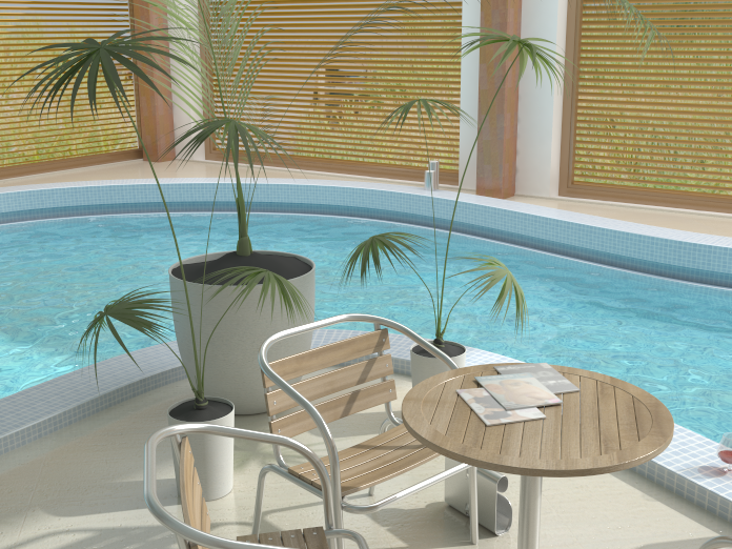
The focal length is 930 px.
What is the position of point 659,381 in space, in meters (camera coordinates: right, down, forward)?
(1.67, 0.61, 5.29)

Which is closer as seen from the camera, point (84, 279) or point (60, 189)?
point (84, 279)

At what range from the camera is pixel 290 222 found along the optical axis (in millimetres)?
9681

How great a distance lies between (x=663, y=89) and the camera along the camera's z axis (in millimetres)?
9041

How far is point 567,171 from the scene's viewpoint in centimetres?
951

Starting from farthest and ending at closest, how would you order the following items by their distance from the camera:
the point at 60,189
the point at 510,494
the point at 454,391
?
the point at 60,189 → the point at 510,494 → the point at 454,391

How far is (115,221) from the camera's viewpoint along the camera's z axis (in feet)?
32.1

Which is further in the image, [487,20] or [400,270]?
[487,20]

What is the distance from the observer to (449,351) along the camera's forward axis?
13.3 ft

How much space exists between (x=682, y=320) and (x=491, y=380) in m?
4.17

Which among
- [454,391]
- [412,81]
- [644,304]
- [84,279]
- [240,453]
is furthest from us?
[412,81]

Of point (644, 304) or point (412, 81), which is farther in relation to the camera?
point (412, 81)

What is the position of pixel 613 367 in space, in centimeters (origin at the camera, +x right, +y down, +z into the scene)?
(146, 55, 551)

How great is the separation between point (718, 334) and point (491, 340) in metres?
1.49

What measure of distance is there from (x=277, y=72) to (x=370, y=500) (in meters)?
9.03

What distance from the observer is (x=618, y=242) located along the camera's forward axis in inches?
301

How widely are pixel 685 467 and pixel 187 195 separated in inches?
295

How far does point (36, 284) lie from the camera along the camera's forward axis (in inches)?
290

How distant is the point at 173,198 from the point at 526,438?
832 centimetres

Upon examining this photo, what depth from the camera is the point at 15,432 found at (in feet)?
12.7

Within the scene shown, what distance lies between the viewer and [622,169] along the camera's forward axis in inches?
646

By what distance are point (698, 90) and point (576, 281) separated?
9.05 feet

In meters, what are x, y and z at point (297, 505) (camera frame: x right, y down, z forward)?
(-0.25, 0.85, 3.42)
